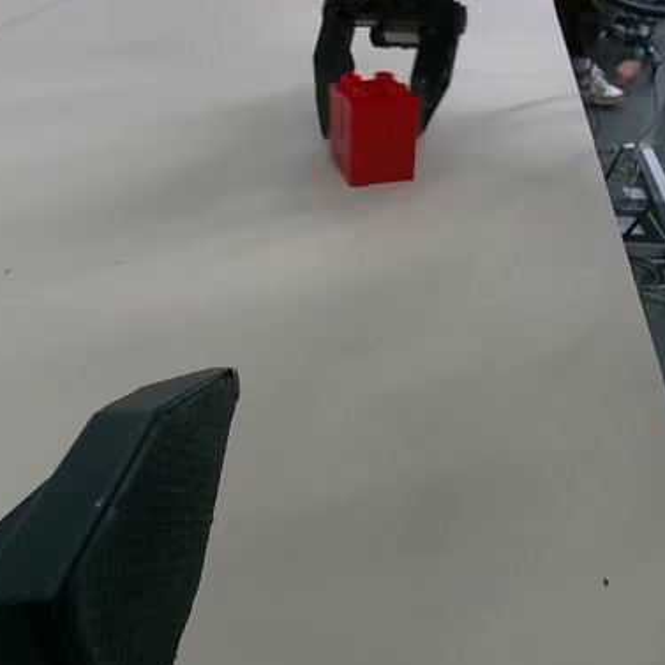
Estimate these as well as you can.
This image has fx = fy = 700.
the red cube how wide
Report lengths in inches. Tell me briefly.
I'd say 1.6 in.
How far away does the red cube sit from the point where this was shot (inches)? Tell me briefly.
Somewhere near 12.1 in.
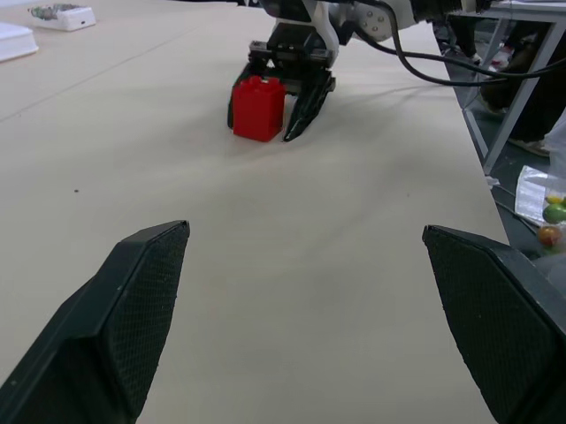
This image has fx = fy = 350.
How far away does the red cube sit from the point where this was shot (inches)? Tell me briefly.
Somewhere near 10.8 in.
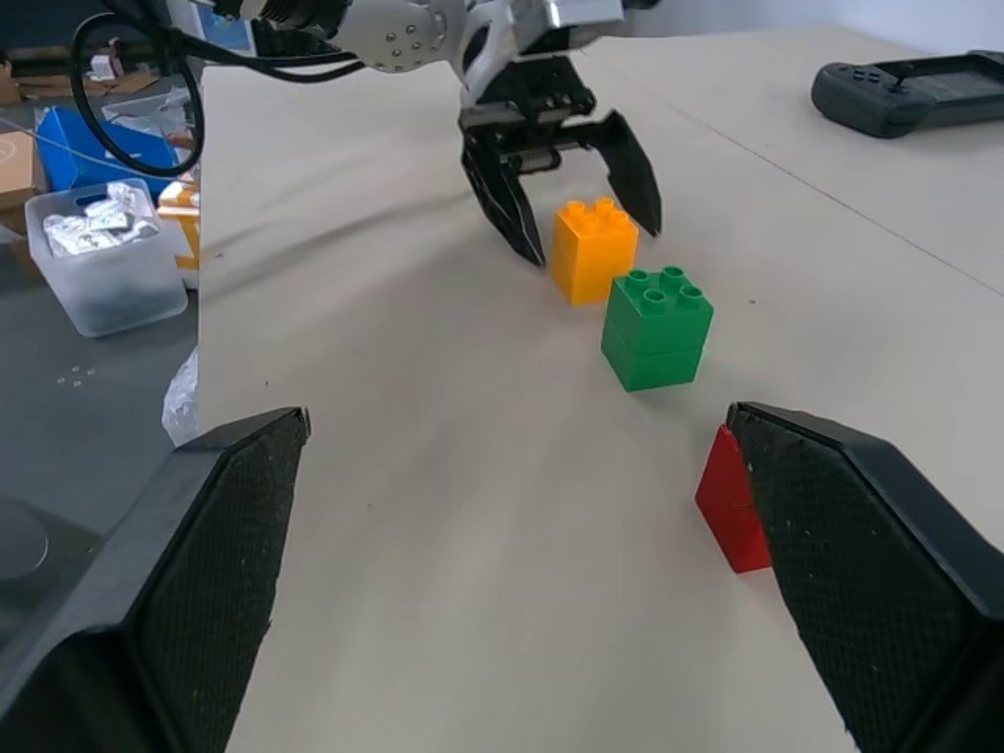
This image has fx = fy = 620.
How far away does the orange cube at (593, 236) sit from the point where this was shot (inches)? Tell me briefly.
Somewhere near 11.0 in.
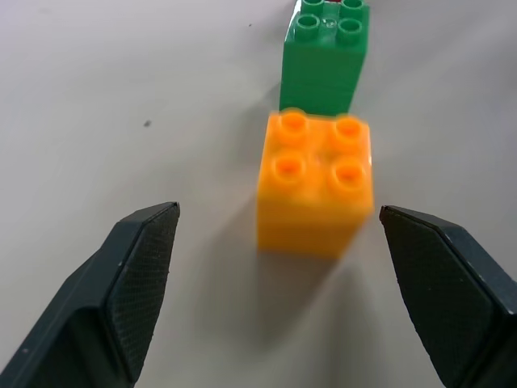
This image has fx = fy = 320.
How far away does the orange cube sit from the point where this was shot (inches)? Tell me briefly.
Somewhere near 3.6 in.
